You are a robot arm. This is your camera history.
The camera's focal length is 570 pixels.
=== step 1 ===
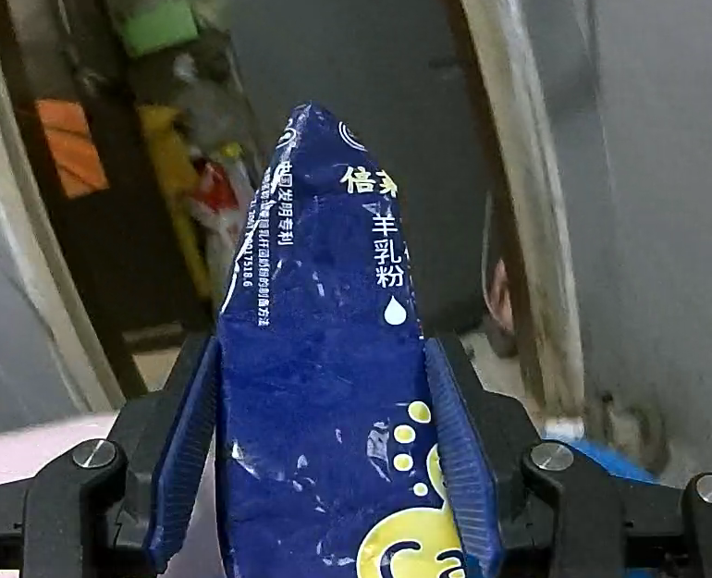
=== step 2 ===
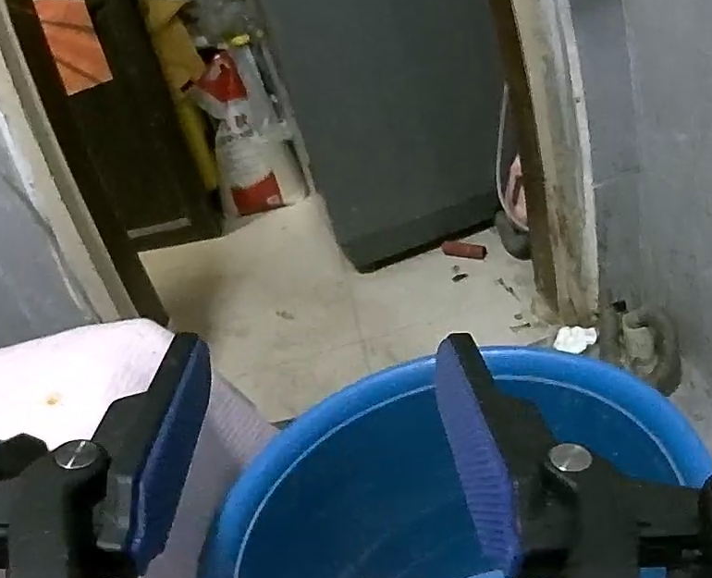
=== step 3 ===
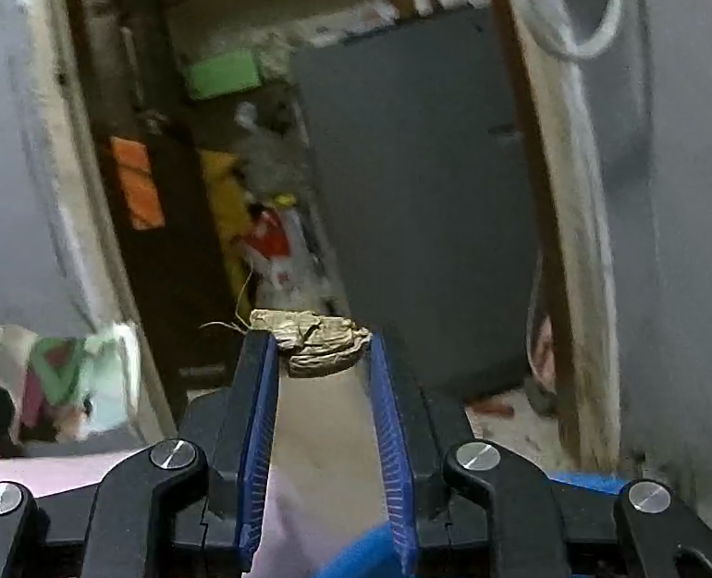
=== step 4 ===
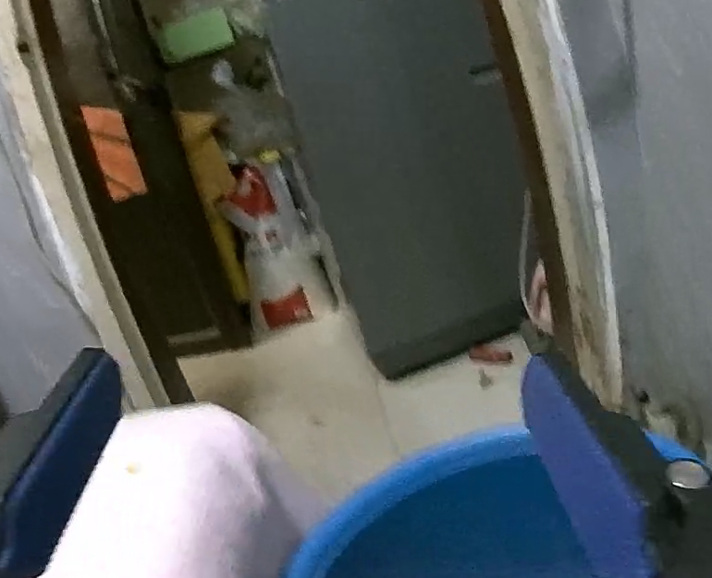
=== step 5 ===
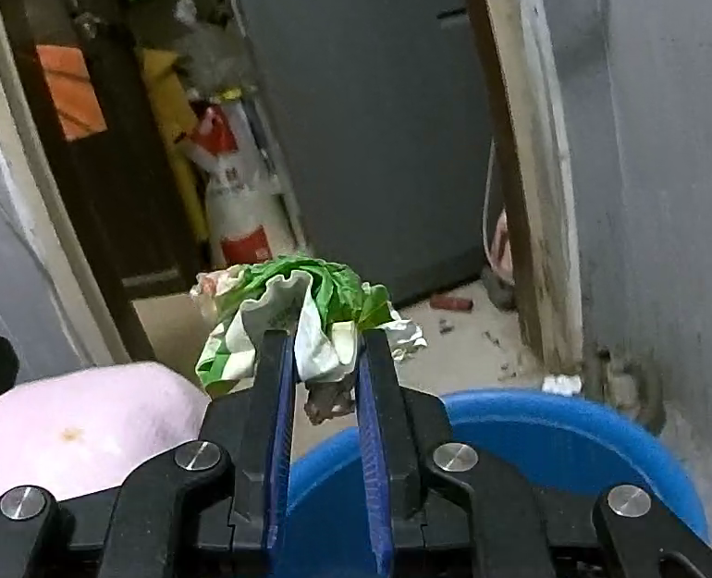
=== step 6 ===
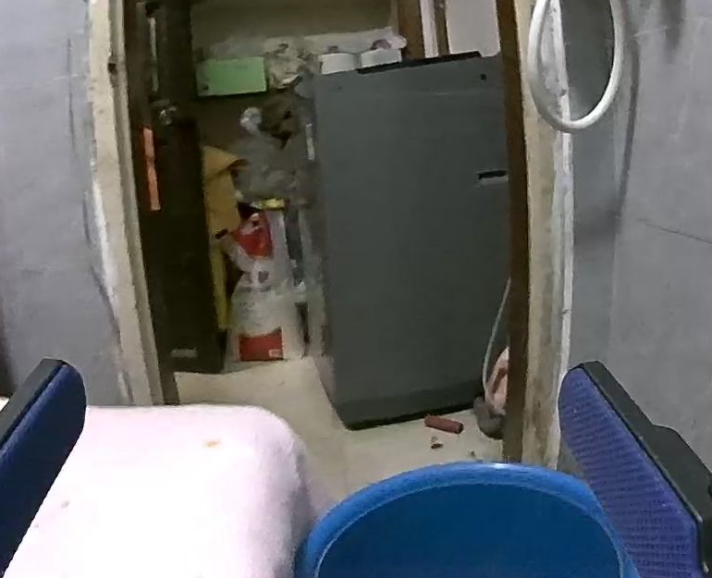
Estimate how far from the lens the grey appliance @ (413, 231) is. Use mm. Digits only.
1269

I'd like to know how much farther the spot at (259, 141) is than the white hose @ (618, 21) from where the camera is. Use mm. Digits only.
1083

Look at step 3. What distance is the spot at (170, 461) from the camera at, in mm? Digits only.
79

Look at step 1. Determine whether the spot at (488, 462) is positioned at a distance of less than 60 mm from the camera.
No

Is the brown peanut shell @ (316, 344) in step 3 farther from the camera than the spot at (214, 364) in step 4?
No

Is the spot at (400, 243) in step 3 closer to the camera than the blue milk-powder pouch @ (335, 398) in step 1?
No

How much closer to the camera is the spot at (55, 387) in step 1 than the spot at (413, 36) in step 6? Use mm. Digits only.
1163

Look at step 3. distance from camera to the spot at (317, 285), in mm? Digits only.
1759

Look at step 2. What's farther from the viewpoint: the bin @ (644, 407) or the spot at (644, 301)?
spot at (644, 301)

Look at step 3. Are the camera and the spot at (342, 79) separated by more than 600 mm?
Yes

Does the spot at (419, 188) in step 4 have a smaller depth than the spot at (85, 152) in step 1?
Yes

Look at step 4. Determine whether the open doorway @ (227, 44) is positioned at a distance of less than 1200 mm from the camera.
No

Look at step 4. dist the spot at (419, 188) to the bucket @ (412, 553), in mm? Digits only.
844

